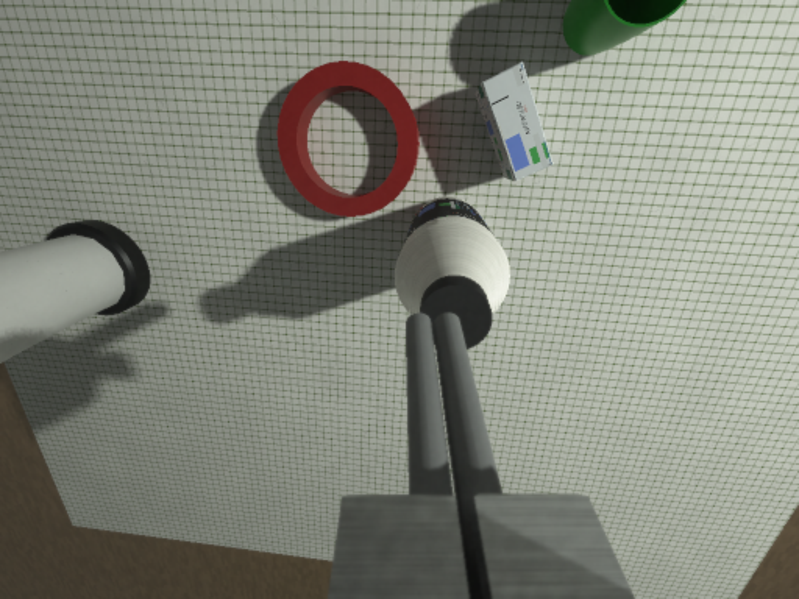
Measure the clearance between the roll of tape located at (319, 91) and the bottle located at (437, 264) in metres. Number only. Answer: 0.02
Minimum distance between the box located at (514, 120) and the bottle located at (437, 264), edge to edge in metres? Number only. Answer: 0.03
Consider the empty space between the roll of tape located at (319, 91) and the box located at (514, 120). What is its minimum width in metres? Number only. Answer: 0.05
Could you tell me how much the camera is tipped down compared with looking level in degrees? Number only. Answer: 67
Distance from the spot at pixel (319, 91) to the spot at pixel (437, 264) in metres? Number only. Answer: 0.17
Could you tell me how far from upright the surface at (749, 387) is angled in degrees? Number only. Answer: 90
